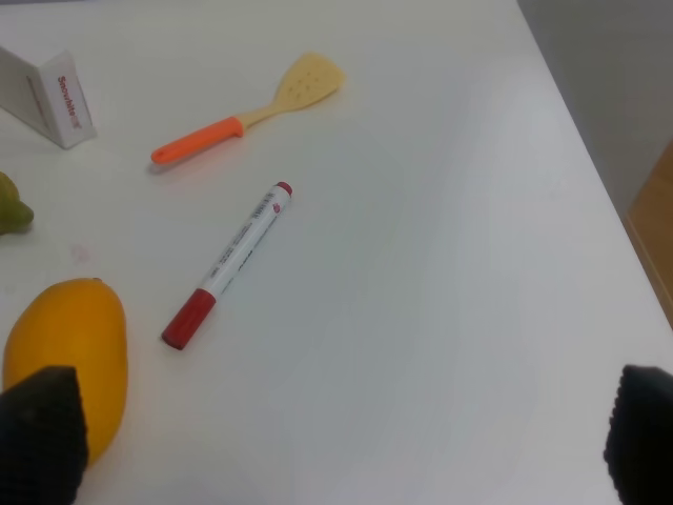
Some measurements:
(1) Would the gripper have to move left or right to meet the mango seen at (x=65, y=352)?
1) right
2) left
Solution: 2)
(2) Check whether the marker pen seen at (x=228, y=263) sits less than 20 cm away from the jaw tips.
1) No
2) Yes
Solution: 1)
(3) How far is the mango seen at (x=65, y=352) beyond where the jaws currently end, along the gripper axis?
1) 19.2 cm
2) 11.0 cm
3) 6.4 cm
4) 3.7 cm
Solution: 1)
